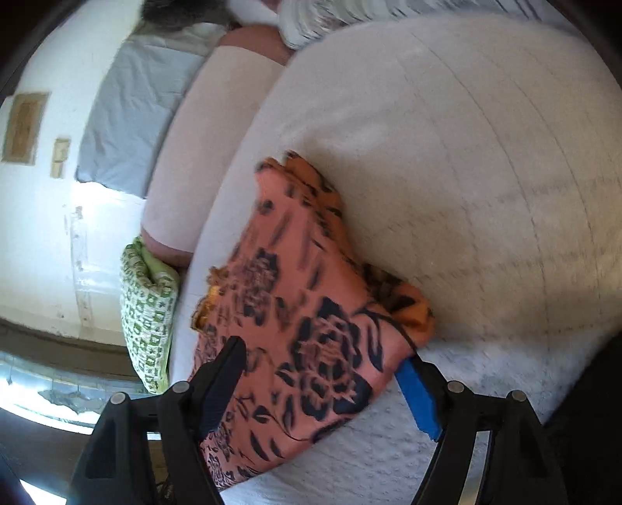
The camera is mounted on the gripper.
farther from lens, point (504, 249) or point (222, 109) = point (222, 109)
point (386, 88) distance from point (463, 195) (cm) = 14.8
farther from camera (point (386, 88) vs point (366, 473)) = point (386, 88)
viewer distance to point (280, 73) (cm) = 45.0
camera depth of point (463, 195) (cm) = 12.3
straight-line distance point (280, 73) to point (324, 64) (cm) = 24.5
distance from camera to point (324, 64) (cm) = 28.9
